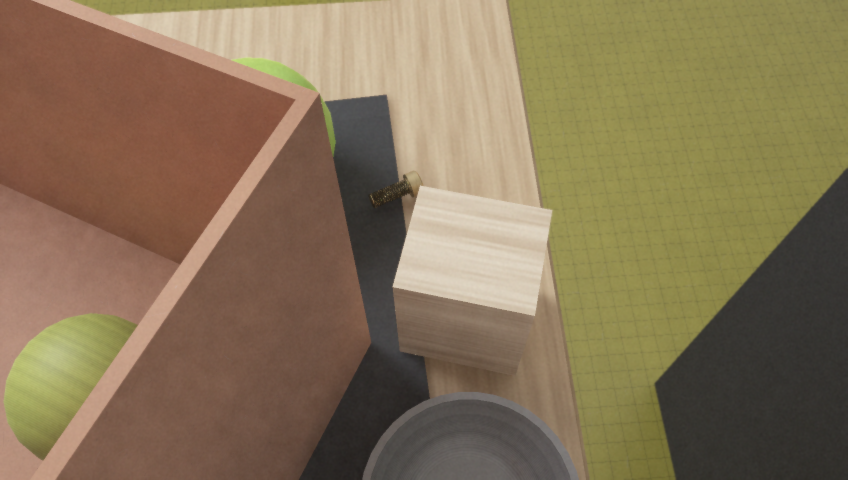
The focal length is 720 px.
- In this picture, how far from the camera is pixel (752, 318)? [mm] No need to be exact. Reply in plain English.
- It's about 848 mm away.
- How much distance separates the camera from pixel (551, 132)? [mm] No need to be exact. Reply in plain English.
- Somewhere near 1464 mm.
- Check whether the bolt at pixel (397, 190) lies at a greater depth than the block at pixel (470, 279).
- Yep.
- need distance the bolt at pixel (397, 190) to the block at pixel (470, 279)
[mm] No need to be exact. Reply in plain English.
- About 101 mm.
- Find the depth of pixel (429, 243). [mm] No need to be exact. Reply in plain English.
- I'd say 270 mm.
